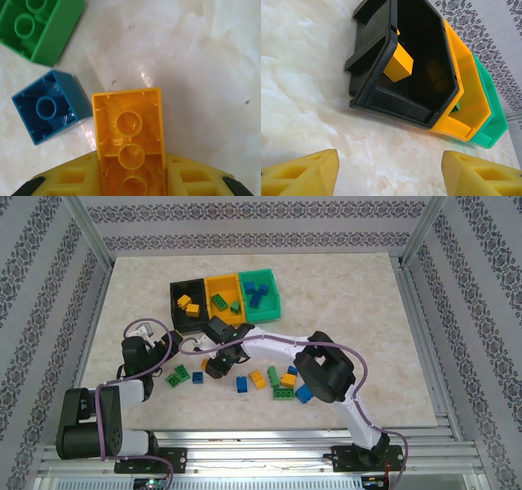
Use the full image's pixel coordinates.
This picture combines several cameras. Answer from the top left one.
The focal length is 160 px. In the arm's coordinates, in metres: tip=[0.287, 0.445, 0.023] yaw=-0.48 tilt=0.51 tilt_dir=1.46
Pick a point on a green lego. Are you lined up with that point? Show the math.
Green lego: pixel (39, 28)
Going straight down, the gripper lands at: (131, 160)
Gap right in the picture ≈ -0.053 m
Gap up in the picture ≈ 0.078 m
Picture right, in the arm's axes = (cos(yaw), sin(yaw)) = (cos(-0.48), sin(-0.48)) = (0.887, -0.462)
Picture up, in the arm's axes = (-sin(yaw), cos(yaw)) = (0.462, 0.887)
Move = gap right × picture right + gap up × picture up = -0.053 × (0.887, -0.462) + 0.078 × (0.462, 0.887) = (-0.011, 0.094) m
New position = tip + move = (0.287, 0.445) + (-0.011, 0.094) = (0.276, 0.539) m
Distance to move = √((-0.011)² + 0.094²) = 0.095 m
Lined up (within 0.02 m)? 0.095 ≥ 0.02, so no
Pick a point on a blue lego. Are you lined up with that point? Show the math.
Blue lego: pixel (49, 106)
Going straight down, the gripper lands at: (131, 160)
Gap right in the picture ≈ -0.051 m
Gap up in the picture ≈ 0.032 m
Picture right, in the arm's axes = (cos(yaw), sin(yaw)) = (cos(-0.48), sin(-0.48)) = (0.887, -0.462)
Picture up, in the arm's axes = (-sin(yaw), cos(yaw)) = (0.462, 0.887)
Move = gap right × picture right + gap up × picture up = -0.051 × (0.887, -0.462) + 0.032 × (0.462, 0.887) = (-0.030, 0.052) m
New position = tip + move = (0.287, 0.445) + (-0.030, 0.052) = (0.257, 0.497) m
Distance to move = √((-0.030)² + 0.052²) = 0.060 m
Lined up (within 0.02 m)? 0.060 ≥ 0.02, so no
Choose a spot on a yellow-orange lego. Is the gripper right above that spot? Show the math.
Yellow-orange lego: pixel (129, 131)
Going straight down, the gripper lands at: (131, 160)
Gap right in the picture ≈ 0.001 m
Gap up in the picture ≈ 0.020 m
Picture right, in the arm's axes = (cos(yaw), sin(yaw)) = (cos(-0.48), sin(-0.48)) = (0.887, -0.462)
Picture up, in the arm's axes = (-sin(yaw), cos(yaw)) = (0.462, 0.887)
Move = gap right × picture right + gap up × picture up = 0.001 × (0.887, -0.462) + 0.020 × (0.462, 0.887) = (0.010, 0.017) m
New position = tip + move = (0.287, 0.445) + (0.010, 0.017) = (0.297, 0.462) m
Distance to move = √(0.010² + 0.017²) = 0.01972 m
Lined up (within 0.02 m)? 0.01972 < 0.02, so yes
